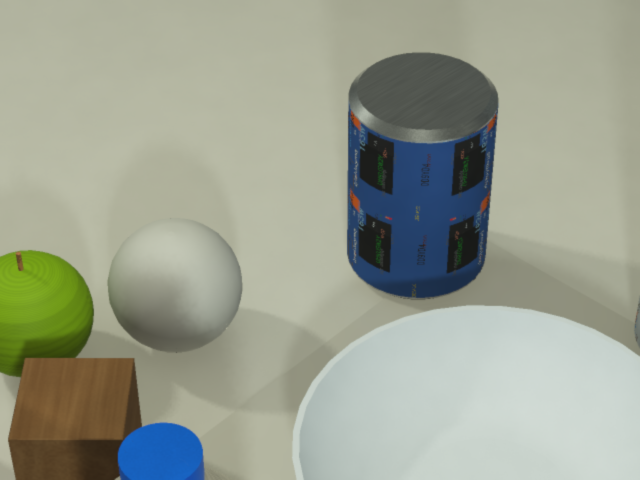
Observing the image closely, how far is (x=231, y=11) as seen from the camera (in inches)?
40.68

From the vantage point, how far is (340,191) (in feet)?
2.918

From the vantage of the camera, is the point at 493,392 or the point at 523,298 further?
the point at 523,298

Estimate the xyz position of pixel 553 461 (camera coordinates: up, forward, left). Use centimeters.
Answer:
(-10.3, 72.9, -10.8)

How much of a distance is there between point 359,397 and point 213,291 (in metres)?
0.087

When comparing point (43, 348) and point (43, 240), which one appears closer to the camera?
point (43, 348)

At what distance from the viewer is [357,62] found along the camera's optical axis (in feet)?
3.240

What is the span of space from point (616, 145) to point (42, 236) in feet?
1.101

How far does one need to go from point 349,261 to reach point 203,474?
0.289 meters

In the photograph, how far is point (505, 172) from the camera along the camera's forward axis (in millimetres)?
902

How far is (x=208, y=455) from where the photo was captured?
0.738 m

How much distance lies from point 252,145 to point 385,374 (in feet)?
0.741

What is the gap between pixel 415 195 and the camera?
2.521 feet

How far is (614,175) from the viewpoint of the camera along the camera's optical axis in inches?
35.40

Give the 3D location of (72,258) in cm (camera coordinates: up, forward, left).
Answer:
(-1.0, 84.7, 13.3)

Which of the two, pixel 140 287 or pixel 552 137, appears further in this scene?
pixel 552 137

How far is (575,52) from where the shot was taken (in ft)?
3.264
